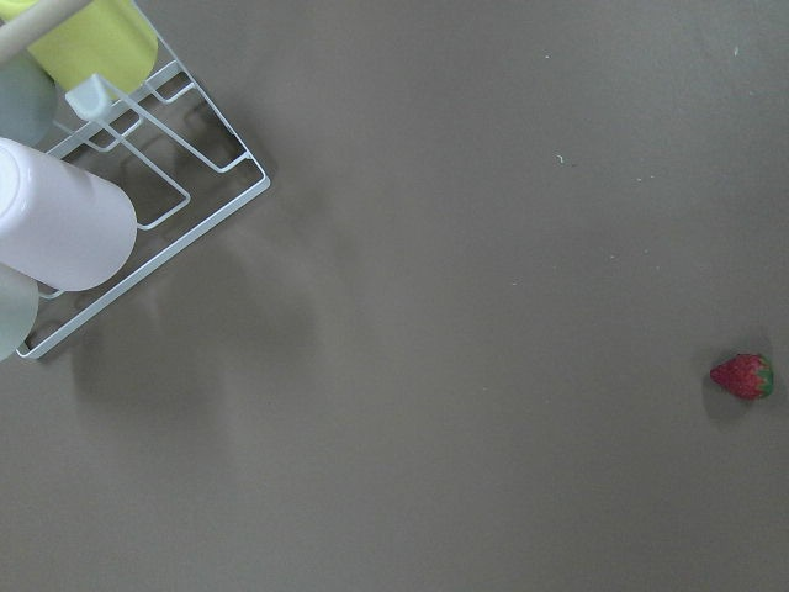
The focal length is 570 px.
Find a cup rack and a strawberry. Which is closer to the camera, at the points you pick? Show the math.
Cup rack: at (170, 228), depth ≈ 44.8 cm
Strawberry: at (746, 375), depth ≈ 37.4 cm
Depths: 37.4 < 44.8
Answer: strawberry
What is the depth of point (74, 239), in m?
0.321
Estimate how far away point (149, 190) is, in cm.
45.6
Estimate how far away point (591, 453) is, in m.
0.396
